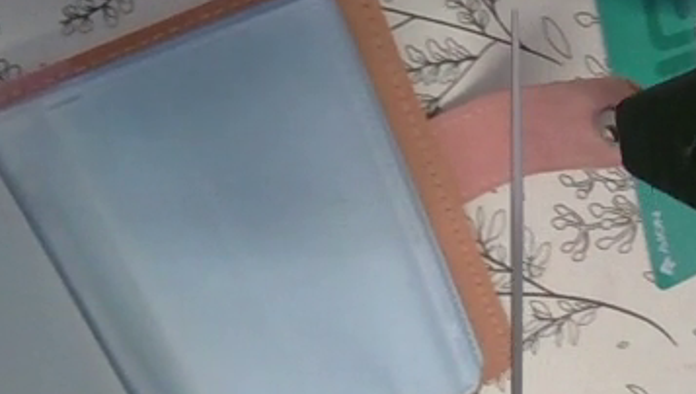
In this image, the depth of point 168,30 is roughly 0.171 m.
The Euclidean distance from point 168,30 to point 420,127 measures 0.055 m.
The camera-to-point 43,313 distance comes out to 0.155 m.
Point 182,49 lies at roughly 0.171 m from the camera.
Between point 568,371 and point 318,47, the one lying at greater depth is point 568,371.
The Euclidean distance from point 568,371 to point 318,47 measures 0.103 m.
